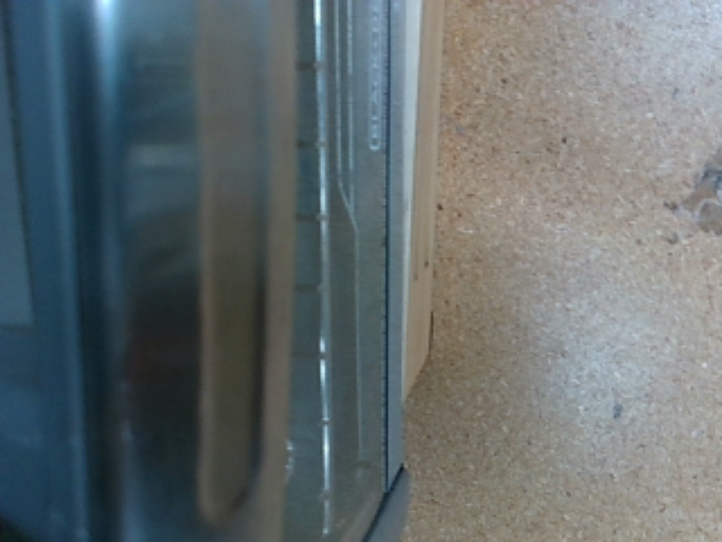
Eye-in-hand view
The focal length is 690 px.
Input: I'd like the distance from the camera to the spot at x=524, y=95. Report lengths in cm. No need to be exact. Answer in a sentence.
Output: The distance from the camera to the spot at x=524, y=95 is 28 centimetres.
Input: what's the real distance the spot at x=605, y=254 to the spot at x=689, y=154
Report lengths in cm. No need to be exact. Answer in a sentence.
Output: A straight line from the spot at x=605, y=254 to the spot at x=689, y=154 would be 5 centimetres long.
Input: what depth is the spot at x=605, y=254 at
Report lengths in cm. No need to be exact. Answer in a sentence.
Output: Looking through the camera, the spot at x=605, y=254 is about 29 centimetres away.
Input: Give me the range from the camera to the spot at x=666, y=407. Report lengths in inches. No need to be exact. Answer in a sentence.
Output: The spot at x=666, y=407 is at a depth of 11 inches.
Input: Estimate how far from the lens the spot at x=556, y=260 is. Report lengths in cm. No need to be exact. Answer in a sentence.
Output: The camera sees the spot at x=556, y=260 at a depth of 29 centimetres.
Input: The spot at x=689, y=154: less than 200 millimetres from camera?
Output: Nope.
